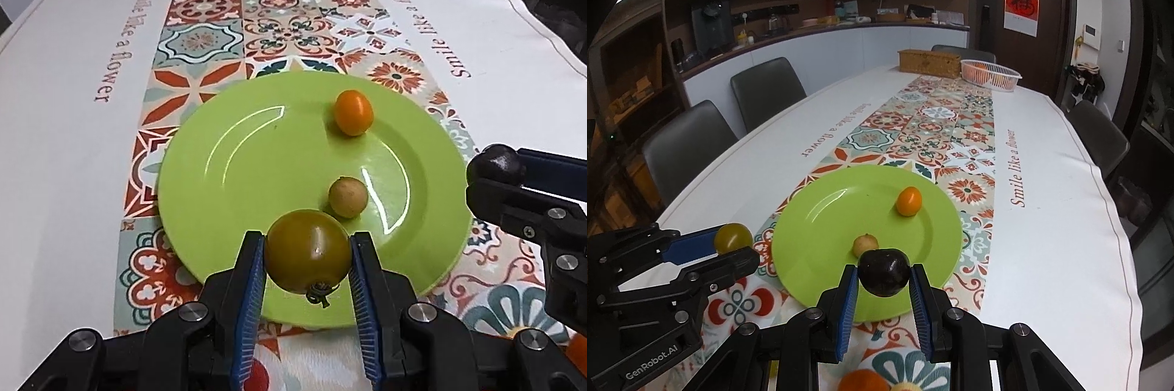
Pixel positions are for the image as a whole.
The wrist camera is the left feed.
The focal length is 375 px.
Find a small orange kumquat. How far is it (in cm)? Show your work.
Pixel: (353, 113)
Endpoints: (336, 97), (368, 128)
Apparent size = √((368 − 336)² + (128 − 97)²) = 45 px
Actual size ≈ 3.5 cm
Depth = focal length × actual size ÷ apparent size = 375 × 3.5 ÷ 45 = 29.2 cm
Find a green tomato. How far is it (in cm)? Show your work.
Pixel: (309, 251)
Endpoints: (288, 291), (326, 214)
Apparent size = √((326 − 288)² + (291 − 214)²) = 86 px
Actual size ≈ 2.6 cm
Depth = focal length × actual size ÷ apparent size = 375 × 2.6 ÷ 86 = 11.3 cm
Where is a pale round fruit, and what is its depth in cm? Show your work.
Pixel: (346, 197)
Endpoints: (346, 219), (350, 176)
Apparent size = √((350 − 346)² + (219 − 176)²) = 43 px
Actual size ≈ 2.8 cm
Depth = focal length × actual size ÷ apparent size = 375 × 2.8 ÷ 43 = 24.4 cm
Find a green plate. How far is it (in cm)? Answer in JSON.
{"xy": [251, 172], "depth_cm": 26.6}
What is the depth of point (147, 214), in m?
0.24
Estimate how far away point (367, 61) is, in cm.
38.4
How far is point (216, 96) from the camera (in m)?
0.30
